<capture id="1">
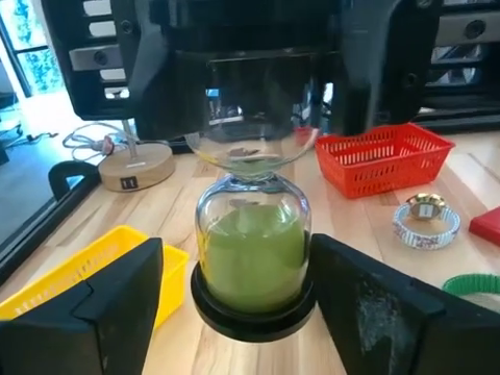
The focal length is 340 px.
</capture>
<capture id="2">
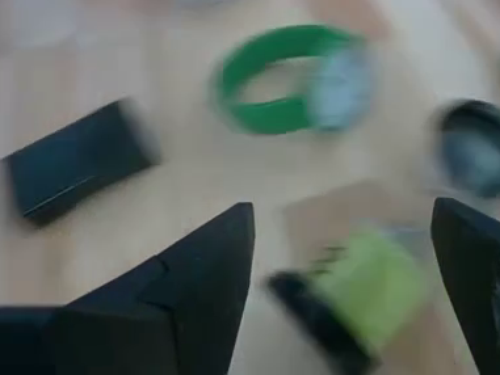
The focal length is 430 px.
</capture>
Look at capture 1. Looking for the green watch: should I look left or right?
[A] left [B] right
[B]
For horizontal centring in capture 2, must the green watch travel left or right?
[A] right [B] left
[B]
